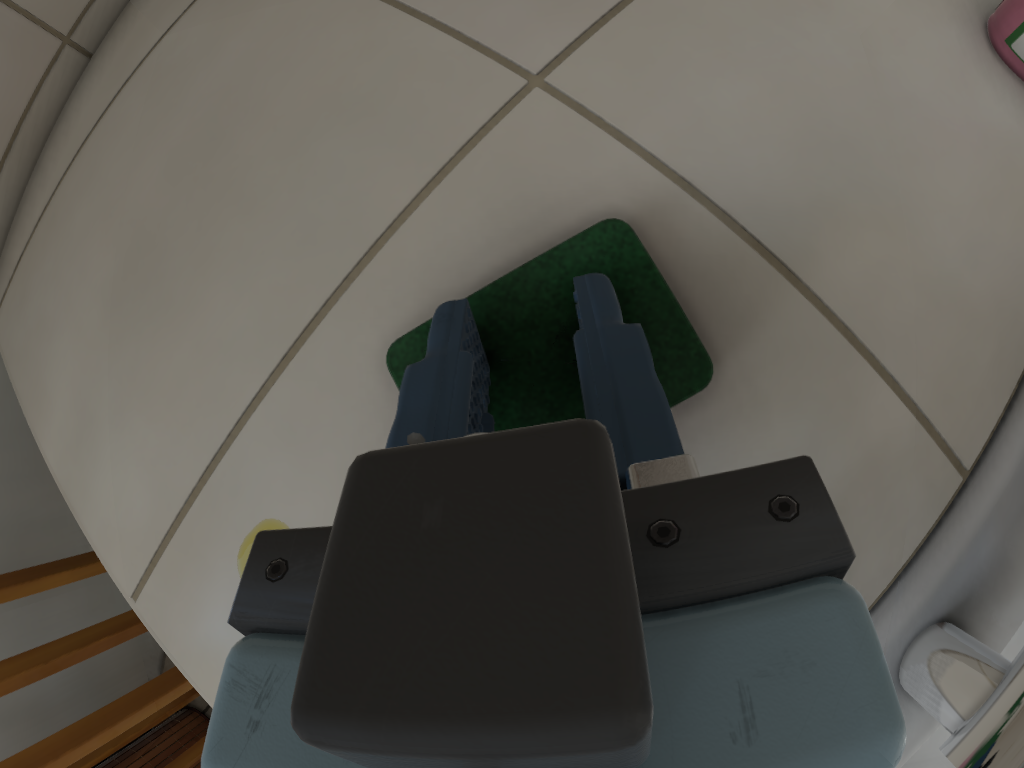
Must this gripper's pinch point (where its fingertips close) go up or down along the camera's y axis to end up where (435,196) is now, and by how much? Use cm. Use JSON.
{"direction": "up", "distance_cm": 5.9}

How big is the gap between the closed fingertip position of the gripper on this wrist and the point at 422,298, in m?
0.062

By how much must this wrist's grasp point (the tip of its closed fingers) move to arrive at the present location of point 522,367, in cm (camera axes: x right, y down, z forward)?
(-0.2, 1.3, 0.7)

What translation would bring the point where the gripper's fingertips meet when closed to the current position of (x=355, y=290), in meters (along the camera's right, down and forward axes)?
(-0.070, -0.021, 0.048)

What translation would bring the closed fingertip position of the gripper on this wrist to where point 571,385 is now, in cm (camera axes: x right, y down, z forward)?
(1.4, 1.9, 0.4)

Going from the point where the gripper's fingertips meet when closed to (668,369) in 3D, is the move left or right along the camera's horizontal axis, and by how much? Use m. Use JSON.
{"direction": "right", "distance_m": 0.044}

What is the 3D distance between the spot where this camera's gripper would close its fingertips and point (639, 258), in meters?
0.042

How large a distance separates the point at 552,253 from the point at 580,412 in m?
0.052

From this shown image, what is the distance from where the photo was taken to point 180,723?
707mm

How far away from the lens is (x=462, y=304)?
148 millimetres

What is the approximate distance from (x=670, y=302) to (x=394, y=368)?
93 mm

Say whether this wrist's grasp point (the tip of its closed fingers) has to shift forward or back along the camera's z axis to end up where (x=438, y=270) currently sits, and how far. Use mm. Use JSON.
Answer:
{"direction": "forward", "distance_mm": 43}

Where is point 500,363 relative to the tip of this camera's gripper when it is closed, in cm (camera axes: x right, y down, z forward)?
(-0.9, 1.1, 1.0)

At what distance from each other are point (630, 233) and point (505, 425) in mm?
74

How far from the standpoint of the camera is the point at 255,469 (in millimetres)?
210

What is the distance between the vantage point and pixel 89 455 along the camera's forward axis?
0.230 meters

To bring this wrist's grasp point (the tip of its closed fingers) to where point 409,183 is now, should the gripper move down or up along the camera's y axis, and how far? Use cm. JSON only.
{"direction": "up", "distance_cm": 6.7}

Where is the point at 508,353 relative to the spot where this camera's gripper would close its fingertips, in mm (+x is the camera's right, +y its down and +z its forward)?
(-6, 8, 9)

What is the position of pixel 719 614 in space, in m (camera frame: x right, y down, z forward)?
(0.025, 0.028, 0.055)

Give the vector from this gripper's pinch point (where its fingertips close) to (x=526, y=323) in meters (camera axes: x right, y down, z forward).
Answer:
(-0.001, -0.001, 0.007)
